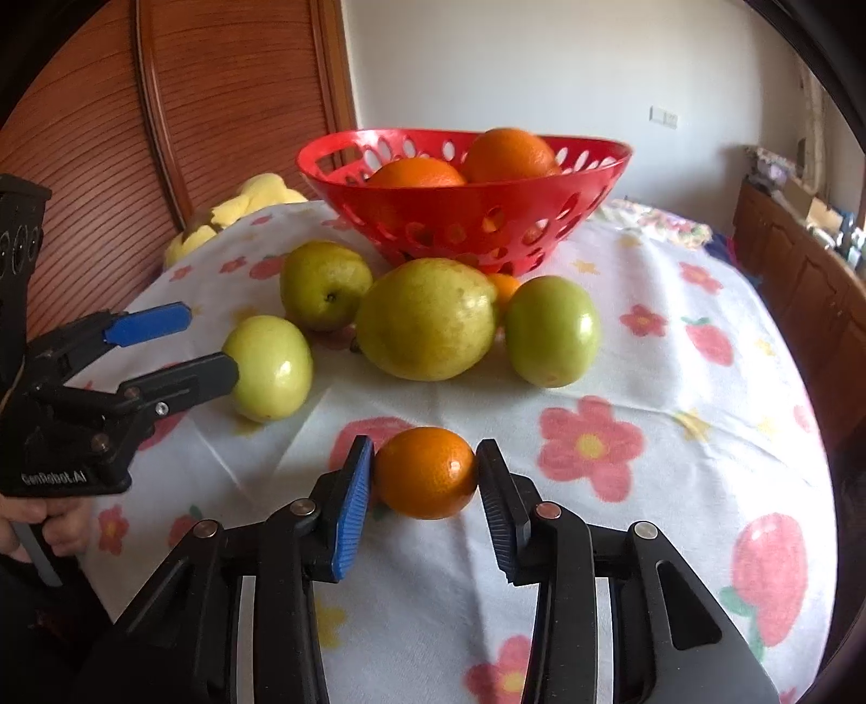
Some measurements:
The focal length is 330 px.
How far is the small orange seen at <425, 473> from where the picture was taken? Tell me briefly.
Somewhere near 10.1 cm.
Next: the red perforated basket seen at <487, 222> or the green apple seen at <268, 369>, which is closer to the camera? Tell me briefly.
the green apple
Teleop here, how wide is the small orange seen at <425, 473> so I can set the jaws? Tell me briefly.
Approximately 3.5 cm.
